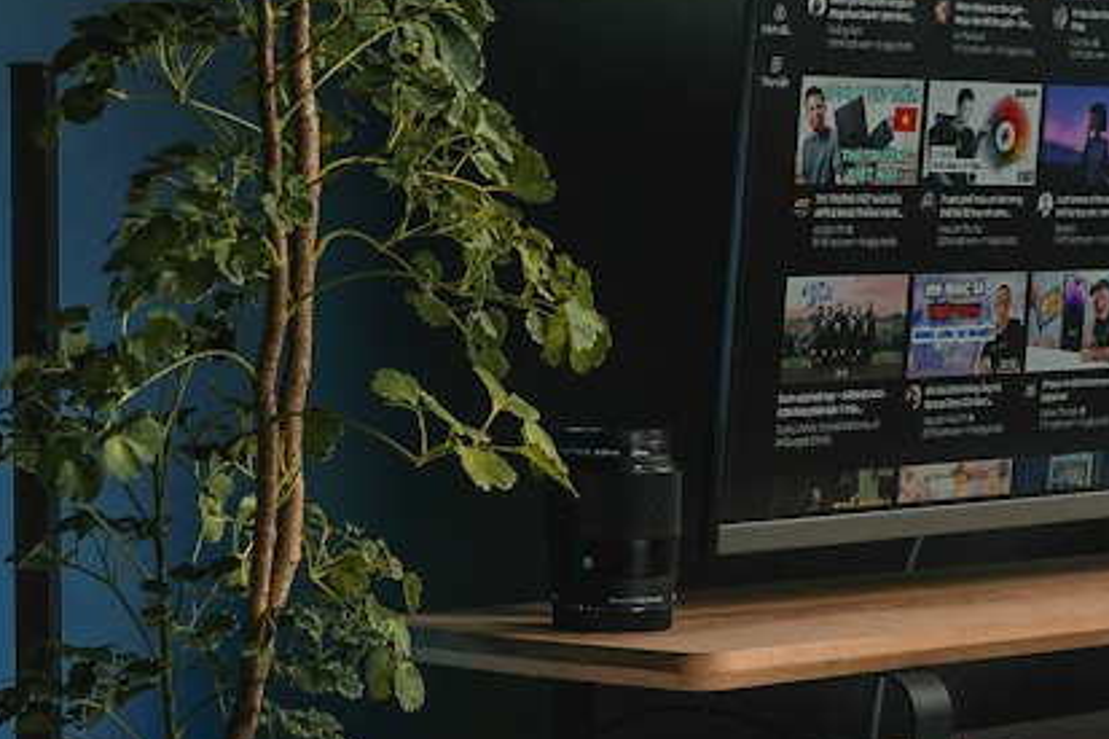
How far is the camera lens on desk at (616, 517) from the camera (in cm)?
204.9
